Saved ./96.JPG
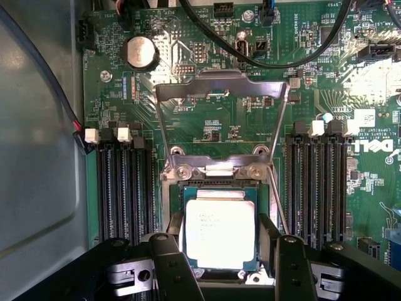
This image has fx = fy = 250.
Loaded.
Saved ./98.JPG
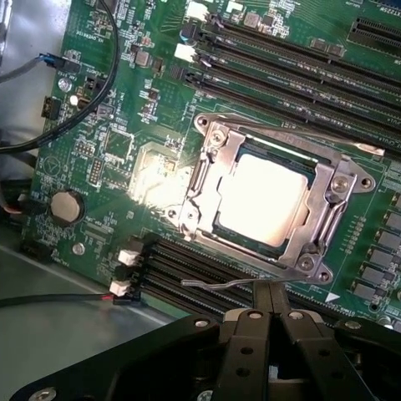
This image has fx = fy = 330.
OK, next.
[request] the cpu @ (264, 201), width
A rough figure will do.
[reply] 4 centimeters
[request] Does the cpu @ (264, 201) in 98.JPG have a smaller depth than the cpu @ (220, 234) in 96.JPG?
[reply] no
